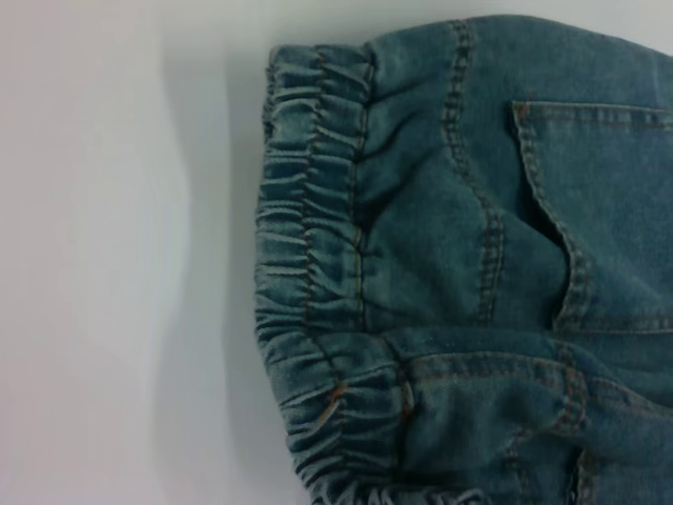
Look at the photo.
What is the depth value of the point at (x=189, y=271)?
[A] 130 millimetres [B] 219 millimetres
B

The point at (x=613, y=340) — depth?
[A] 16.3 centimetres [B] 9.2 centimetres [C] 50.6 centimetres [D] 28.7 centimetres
D

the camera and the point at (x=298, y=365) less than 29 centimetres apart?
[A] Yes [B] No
A

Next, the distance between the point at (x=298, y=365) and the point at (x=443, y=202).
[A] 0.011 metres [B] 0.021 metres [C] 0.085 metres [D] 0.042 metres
C

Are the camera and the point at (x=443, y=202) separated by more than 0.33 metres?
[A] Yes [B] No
B

